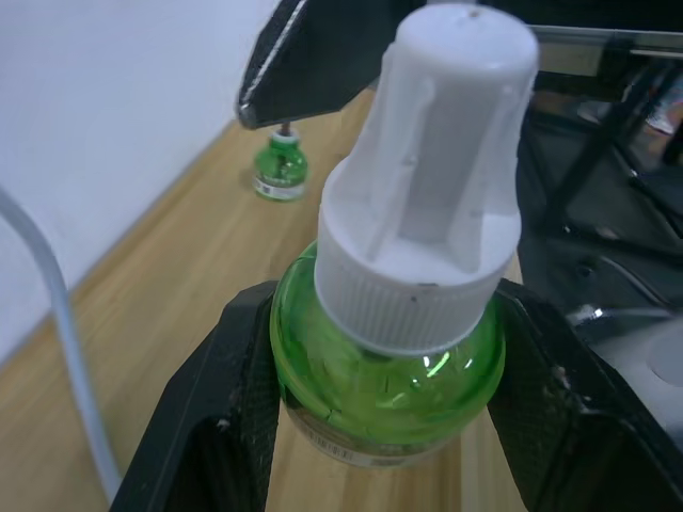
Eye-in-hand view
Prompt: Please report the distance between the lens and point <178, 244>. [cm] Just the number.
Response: 31.5

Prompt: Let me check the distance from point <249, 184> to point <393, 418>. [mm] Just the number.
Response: 341

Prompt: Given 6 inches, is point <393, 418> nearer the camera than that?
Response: Yep

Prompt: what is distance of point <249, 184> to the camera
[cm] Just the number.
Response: 38.3

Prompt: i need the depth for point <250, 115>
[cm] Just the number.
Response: 7.3

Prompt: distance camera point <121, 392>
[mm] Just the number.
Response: 219

